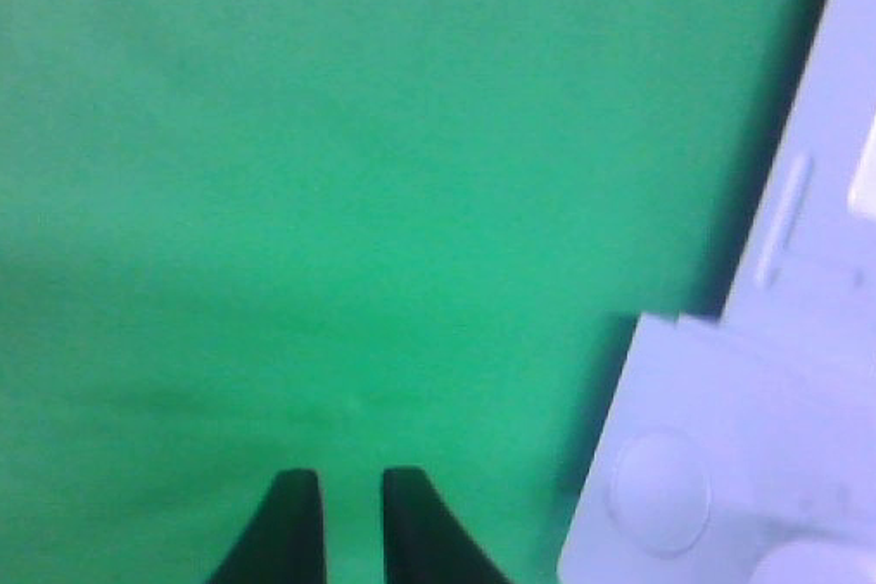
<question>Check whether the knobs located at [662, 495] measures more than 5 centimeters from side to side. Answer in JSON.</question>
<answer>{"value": false}</answer>
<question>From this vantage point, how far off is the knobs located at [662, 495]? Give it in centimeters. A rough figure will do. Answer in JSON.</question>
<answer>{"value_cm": 25}</answer>
